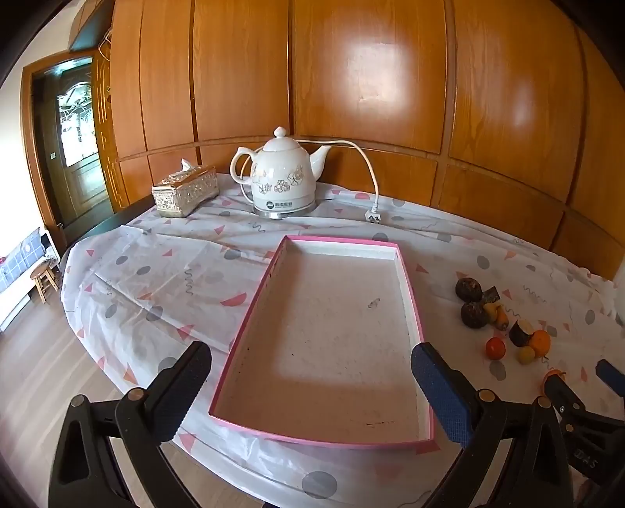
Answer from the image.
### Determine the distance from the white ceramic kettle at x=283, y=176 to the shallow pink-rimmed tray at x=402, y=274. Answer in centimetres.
31.2

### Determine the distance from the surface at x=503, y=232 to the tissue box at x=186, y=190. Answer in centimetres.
83.1

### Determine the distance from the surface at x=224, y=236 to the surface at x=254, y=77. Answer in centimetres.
47.4

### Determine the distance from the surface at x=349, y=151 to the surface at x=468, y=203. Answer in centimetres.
32.7

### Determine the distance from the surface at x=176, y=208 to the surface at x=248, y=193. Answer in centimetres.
20.0

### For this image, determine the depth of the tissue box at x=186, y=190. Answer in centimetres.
54.5

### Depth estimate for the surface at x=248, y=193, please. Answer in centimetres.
59.9

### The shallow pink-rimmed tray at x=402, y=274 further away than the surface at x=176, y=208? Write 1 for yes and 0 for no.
0

